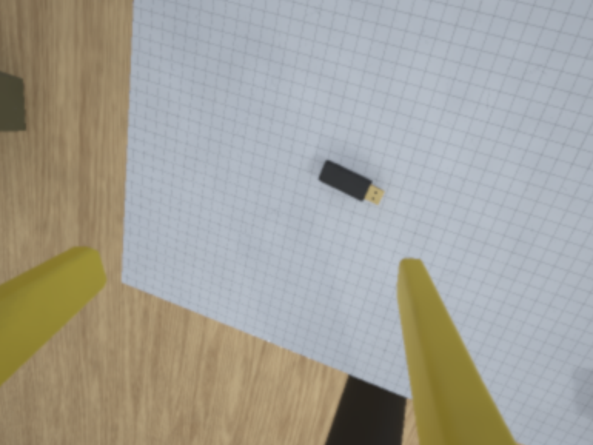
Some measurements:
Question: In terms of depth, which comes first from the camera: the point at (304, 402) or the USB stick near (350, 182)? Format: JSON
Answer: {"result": "USB stick near (350, 182)"}

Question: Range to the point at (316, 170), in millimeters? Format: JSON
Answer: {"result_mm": 280}

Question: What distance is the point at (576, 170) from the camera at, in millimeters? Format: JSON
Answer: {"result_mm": 207}

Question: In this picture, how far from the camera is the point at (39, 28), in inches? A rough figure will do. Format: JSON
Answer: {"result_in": 44}

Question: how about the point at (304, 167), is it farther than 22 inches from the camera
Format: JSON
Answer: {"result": false}

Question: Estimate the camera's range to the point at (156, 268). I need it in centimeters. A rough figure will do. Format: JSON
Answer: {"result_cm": 38}

